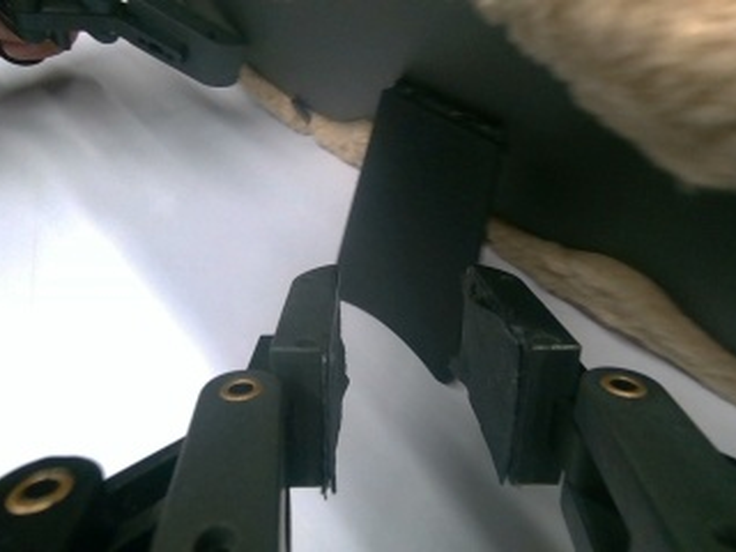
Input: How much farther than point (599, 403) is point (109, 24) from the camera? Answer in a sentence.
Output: Seen from the camera, point (109, 24) lies further off than point (599, 403) by about 0.099 m.
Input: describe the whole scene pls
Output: Two dark gripper arms with brass-coloured rings reach in from the bottom, toward a flat black piece hanging over a white surface. Behind it is dark grey material with fuzzy tan edging, and more fuzzy tan material is at the top right. Part of another dark mechanical piece shows at the top left.
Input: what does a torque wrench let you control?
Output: How tight a fastener gets
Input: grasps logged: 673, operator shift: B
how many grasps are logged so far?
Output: 673 grasps
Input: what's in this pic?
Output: A close-up of dark gripper jaws by a flat black piece, with dark grey material and fuzzy tan edging over a white surface.
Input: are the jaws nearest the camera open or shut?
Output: They're open, with a gap between the two tips.
